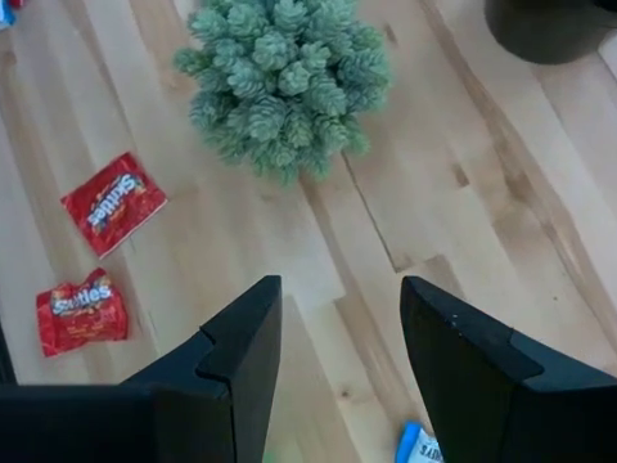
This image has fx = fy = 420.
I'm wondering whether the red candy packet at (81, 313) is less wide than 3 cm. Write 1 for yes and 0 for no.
0

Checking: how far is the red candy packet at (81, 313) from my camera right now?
37.2 cm.

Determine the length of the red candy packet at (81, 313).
7.6 cm.

